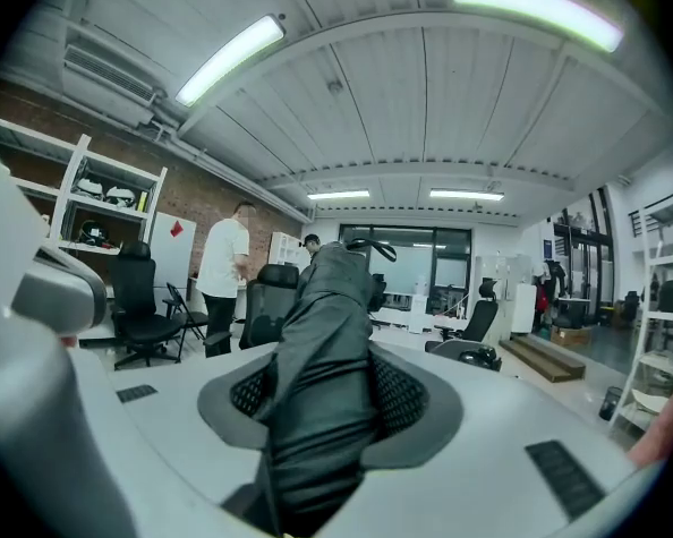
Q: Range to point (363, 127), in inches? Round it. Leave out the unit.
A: 68
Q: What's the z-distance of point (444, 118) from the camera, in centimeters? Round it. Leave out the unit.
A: 132
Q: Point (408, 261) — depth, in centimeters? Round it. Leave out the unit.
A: 429
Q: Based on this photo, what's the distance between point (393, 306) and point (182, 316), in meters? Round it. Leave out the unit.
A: 4.32
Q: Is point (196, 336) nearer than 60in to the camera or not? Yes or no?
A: no
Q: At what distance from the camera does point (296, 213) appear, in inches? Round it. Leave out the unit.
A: 164
